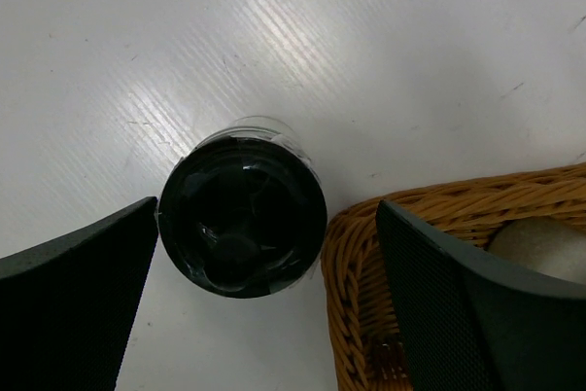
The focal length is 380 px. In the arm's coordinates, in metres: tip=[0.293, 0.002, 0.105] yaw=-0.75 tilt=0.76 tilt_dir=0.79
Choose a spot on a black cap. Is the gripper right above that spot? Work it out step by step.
Black cap: pixel (242, 216)
Spot straight below the gripper: (266, 205)
Offset right in the picture ~ -0.008 m
Offset up in the picture ~ 0.001 m
Picture right, in the arm's axes = (cos(yaw), sin(yaw)) = (cos(-0.75), sin(-0.75)) = (0.732, -0.682)
Picture up, in the arm's axes = (-sin(yaw), cos(yaw)) = (0.682, 0.732)
Move = offset right * picture right + offset up * picture up = -0.008 * (0.732, -0.682) + 0.001 * (0.682, 0.732) = (-0.005, 0.006) m
Target = tip + move = (0.293, 0.002) + (-0.005, 0.006) = (0.288, 0.008) m
Length of the move = sqrt((-0.005)**2 + 0.006**2) = 0.008 m
Lined up (within 0.02 m)? 0.008 < 0.02, so yes
